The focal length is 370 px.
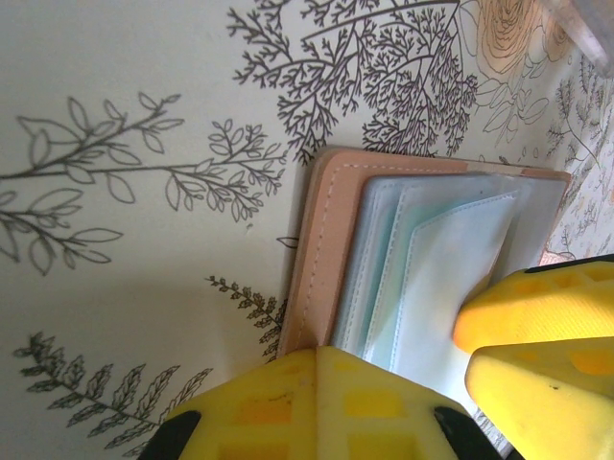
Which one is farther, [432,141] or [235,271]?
[432,141]

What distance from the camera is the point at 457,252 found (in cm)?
12.2

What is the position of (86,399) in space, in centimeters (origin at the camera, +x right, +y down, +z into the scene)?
(-3.8, 2.8, 6.2)

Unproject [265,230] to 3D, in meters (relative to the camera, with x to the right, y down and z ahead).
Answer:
(-0.009, 0.000, 0.075)

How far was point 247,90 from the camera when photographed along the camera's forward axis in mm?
63

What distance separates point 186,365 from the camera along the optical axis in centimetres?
7.3

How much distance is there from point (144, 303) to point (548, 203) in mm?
177

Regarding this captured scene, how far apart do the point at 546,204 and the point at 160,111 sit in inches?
6.85

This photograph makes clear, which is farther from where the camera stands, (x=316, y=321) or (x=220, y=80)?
(x=316, y=321)

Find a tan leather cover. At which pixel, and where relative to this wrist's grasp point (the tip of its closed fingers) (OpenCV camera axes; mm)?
(321, 249), offset (1, -30, -11)

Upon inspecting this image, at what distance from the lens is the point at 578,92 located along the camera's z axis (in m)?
0.164

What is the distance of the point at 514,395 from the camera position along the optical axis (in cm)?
9.7

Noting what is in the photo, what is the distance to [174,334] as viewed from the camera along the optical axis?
0.069m

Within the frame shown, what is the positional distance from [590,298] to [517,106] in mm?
69

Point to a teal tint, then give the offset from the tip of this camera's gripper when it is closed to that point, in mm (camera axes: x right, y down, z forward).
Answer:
(391, 268), offset (20, -24, 5)

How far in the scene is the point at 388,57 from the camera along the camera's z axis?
3.20 inches

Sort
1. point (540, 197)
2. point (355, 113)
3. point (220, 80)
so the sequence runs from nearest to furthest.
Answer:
point (220, 80), point (355, 113), point (540, 197)

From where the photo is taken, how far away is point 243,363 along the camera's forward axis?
84 millimetres

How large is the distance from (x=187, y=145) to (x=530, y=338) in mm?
128
